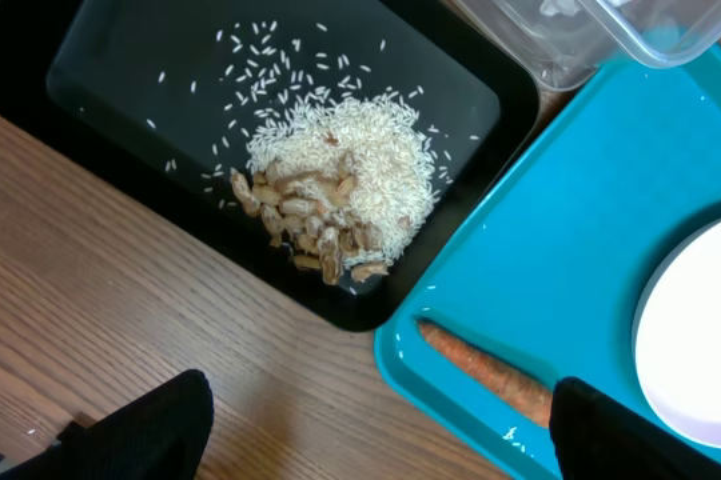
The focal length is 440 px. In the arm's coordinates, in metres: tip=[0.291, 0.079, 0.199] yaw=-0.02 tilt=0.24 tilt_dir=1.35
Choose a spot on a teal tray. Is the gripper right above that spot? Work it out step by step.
Teal tray: at (670, 148)
Where the gripper would land: (367, 230)
Error right in the picture: about 0.204 m
Error up in the picture: about 0.055 m
Picture right, in the arm's axes = (cos(yaw), sin(yaw)) = (cos(-0.02), sin(-0.02)) = (1.000, -0.020)
Picture up, in the arm's axes = (-sin(yaw), cos(yaw)) = (0.020, 1.000)
Move = error right * picture right + error up * picture up = 0.204 * (1.000, -0.020) + 0.055 * (0.020, 1.000) = (0.205, 0.051) m
Goal = tip + move = (0.291, 0.079) + (0.205, 0.051) = (0.496, 0.130) m
Distance to move = sqrt(0.205^2 + 0.051^2) = 0.211 m
Lined up (within 0.02 m)? 0.211 >= 0.02, so no
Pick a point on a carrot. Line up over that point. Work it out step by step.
Carrot: at (520, 391)
Where the gripper would land: (367, 230)
Error right in the picture: about 0.106 m
Error up in the picture: about -0.113 m
Picture right, in the arm's axes = (cos(yaw), sin(yaw)) = (cos(-0.02), sin(-0.02)) = (1.000, -0.020)
Picture up, in the arm's axes = (-sin(yaw), cos(yaw)) = (0.020, 1.000)
Move = error right * picture right + error up * picture up = 0.106 * (1.000, -0.020) + (-0.113) * (0.020, 1.000) = (0.104, -0.115) m
Goal = tip + move = (0.291, 0.079) + (0.104, -0.115) = (0.395, -0.036) m
Distance to move = sqrt(0.104^2 + (-0.115)^2) = 0.155 m
Lined up before moving (within 0.02 m)? 0.155 >= 0.02, so no
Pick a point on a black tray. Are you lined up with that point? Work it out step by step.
Black tray: at (107, 140)
Where the gripper would land: (367, 230)
Error right in the picture: about -0.166 m
Error up in the picture: about 0.056 m
Picture right, in the arm's axes = (cos(yaw), sin(yaw)) = (cos(-0.02), sin(-0.02)) = (1.000, -0.020)
Picture up, in the arm's axes = (-sin(yaw), cos(yaw)) = (0.020, 1.000)
Move = error right * picture right + error up * picture up = -0.166 * (1.000, -0.020) + 0.056 * (0.020, 1.000) = (-0.165, 0.059) m
Goal = tip + move = (0.291, 0.079) + (-0.165, 0.059) = (0.126, 0.138) m
Distance to move = sqrt((-0.165)^2 + 0.059^2) = 0.175 m
Lined up (within 0.02 m)? 0.175 >= 0.02, so no
